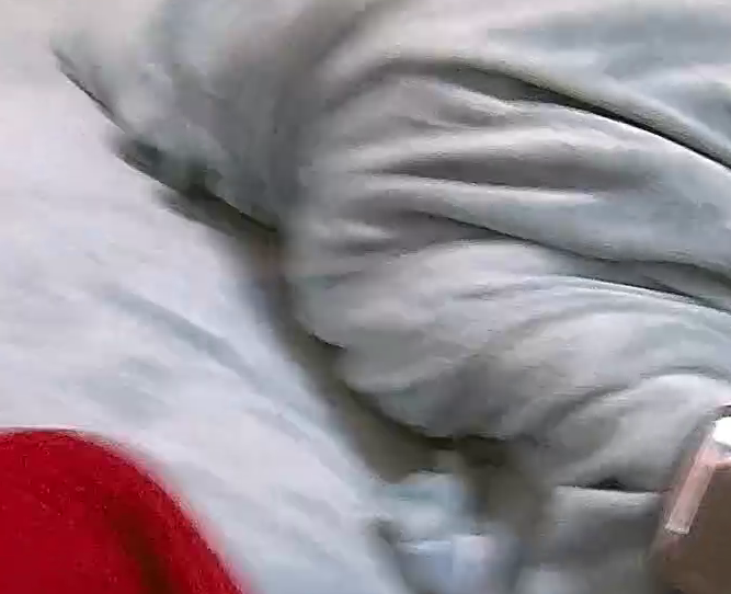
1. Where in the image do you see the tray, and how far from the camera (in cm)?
tray not found
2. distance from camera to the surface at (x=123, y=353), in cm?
approx. 43.9 centimetres
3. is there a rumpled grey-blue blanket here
yes
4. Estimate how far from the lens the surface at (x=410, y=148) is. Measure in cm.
approx. 44.0 centimetres
